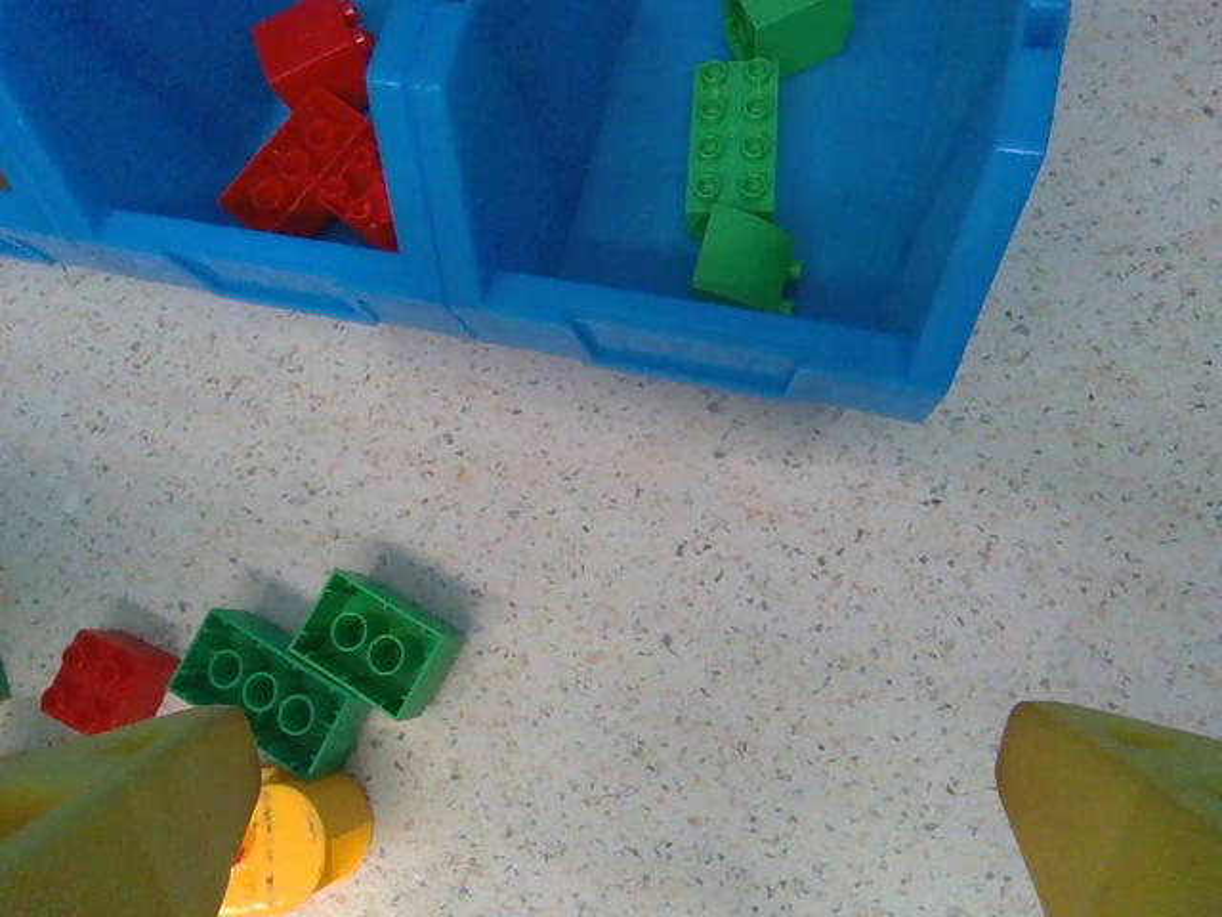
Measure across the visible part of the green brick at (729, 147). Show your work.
Actual span: about 3.0 cm
Edges: (689, 147), (775, 149)
Apparent span = sqrt((775 - 689)^2 + (149 - 147)^2) = 86 px
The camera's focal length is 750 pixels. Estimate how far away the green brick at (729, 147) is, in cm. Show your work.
Distance = focal length * actual span / apparent span = 750 * 3.0 / 86 = 26.2 cm
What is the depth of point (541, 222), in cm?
26.4
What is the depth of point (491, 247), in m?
0.230
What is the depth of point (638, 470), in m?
0.271
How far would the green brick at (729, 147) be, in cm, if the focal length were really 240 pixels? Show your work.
Distance = focal length * actual span / apparent span = 240 * 3.0 / 86 = 8.4 cm
